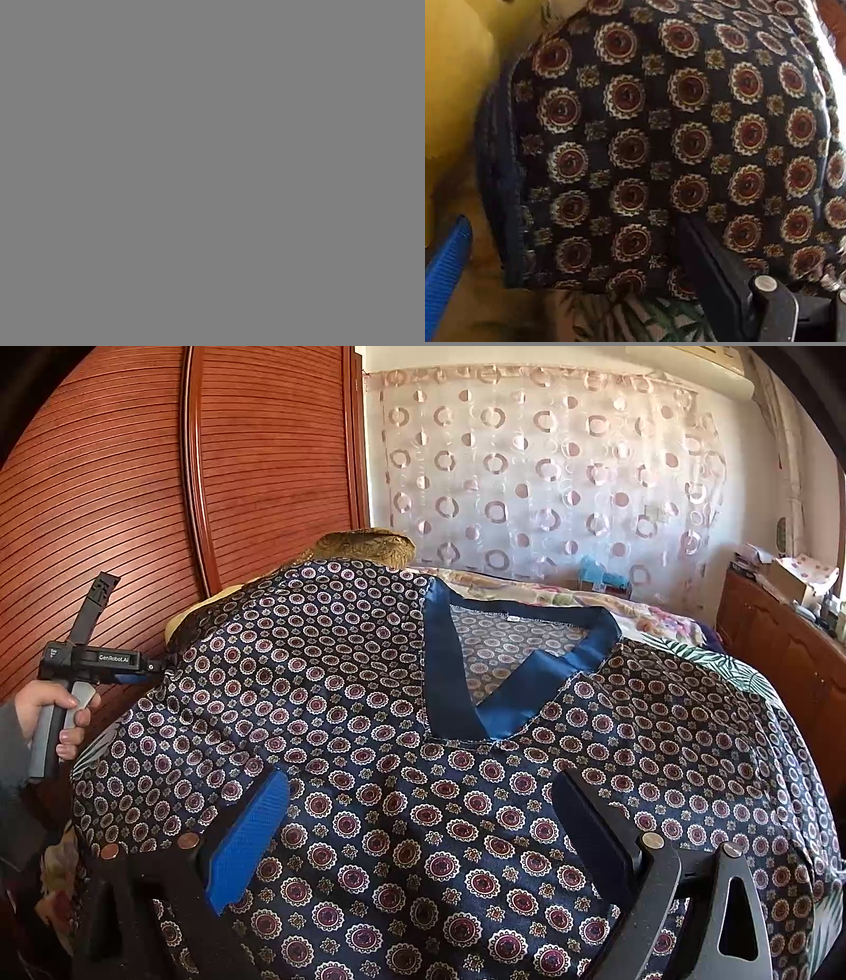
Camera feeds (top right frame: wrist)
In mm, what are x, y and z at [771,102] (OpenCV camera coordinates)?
(50, -23, 106)

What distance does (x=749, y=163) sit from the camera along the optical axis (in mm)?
109

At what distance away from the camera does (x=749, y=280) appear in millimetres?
78

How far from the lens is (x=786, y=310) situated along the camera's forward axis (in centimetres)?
6.6

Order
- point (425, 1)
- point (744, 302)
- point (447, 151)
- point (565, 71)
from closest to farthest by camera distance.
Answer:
point (744, 302), point (565, 71), point (425, 1), point (447, 151)

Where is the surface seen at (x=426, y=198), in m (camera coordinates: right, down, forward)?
(-0.185, 0.030, 0.244)

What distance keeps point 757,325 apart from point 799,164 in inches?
2.58

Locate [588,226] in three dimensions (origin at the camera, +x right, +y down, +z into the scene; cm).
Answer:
(-1.6, 1.9, 10.8)

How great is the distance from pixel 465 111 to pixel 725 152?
17.5 cm

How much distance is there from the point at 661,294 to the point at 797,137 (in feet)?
0.24

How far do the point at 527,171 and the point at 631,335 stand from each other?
0.07 metres

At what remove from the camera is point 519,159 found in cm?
9.7

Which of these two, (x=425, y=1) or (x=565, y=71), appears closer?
(x=565, y=71)

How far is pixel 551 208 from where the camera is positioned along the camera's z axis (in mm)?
104

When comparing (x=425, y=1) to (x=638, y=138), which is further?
(x=425, y=1)

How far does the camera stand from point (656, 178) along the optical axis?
0.11 m

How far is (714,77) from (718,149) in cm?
2.4

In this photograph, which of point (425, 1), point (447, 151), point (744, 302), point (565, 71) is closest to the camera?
point (744, 302)

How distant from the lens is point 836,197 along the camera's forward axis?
0.12m

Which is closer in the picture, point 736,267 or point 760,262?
point 736,267

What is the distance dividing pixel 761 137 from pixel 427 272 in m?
0.11

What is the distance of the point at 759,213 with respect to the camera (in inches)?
4.44

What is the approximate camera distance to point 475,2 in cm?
20.8
